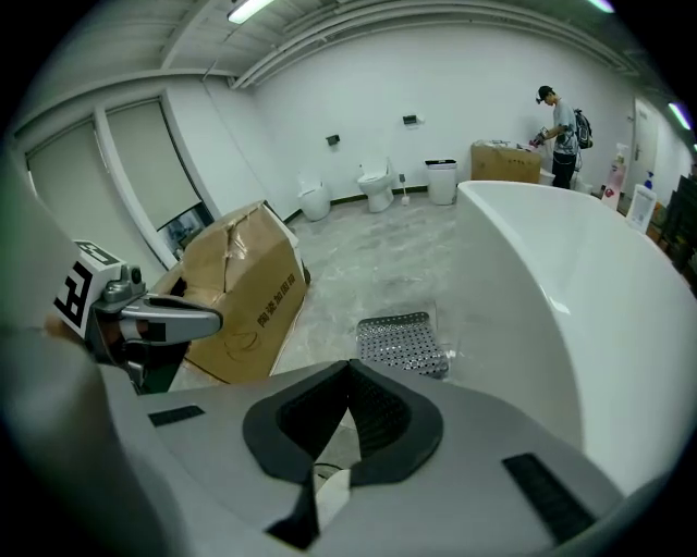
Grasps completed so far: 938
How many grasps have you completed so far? I have completed 938 grasps so far.
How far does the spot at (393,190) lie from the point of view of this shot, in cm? approximately 238.0 cm
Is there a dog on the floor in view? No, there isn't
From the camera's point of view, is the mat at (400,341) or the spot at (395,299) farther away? the spot at (395,299)
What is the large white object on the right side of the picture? A bathtub
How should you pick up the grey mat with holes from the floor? Pinch it by an edge and lift gently
